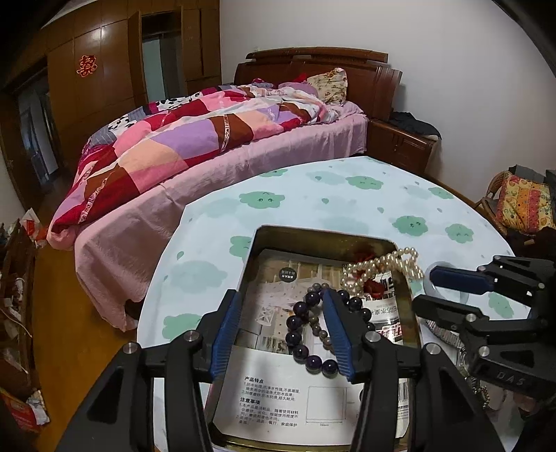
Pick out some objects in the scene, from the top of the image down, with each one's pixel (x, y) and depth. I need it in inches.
wooden bed: [373, 84]; 48.5 in
floral pillow: [331, 87]; 53.0 in
wooden nightstand: [387, 143]; 52.3 in
colorful patchwork quilt: [154, 143]; 25.2 in
metal tray: [271, 245]; 9.2 in
pearl bracelet: [355, 275]; 8.0 in

